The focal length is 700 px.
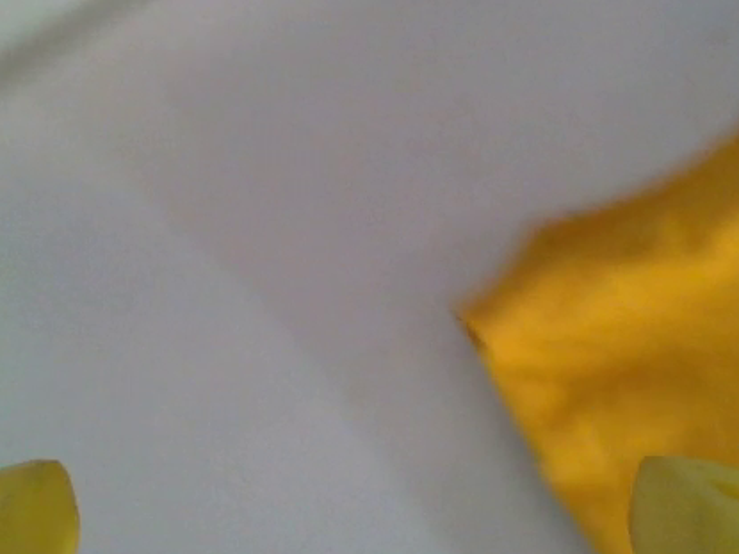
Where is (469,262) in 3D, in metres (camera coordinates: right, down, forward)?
(0.052, -0.008, 0.367)

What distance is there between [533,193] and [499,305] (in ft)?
0.253

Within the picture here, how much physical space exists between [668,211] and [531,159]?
0.240 feet

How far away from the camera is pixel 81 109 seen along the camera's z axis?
44.4 cm

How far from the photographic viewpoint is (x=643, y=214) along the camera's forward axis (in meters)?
0.343

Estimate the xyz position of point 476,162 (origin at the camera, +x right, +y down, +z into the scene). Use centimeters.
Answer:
(5.8, -6.2, 37.9)

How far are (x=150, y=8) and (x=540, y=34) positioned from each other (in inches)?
10.05

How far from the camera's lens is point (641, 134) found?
364 millimetres

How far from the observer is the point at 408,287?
1.216 ft

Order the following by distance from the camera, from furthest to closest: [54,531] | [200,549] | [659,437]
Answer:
[200,549]
[659,437]
[54,531]

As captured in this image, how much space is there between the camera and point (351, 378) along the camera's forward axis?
366 millimetres

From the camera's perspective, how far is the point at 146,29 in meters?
0.449

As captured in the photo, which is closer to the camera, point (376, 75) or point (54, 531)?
point (54, 531)

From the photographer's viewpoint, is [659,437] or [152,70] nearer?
[659,437]

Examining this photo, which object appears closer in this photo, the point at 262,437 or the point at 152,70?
the point at 262,437

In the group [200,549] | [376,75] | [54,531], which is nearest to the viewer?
[54,531]

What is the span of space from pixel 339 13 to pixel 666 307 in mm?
252

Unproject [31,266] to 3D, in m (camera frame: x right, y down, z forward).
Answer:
(-0.209, -0.006, 0.423)

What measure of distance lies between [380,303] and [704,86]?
20.3cm

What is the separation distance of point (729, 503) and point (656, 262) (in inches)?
10.44

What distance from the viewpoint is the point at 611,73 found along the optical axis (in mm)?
376

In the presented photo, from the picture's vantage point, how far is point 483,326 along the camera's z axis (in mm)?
320

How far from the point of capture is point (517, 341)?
319 mm
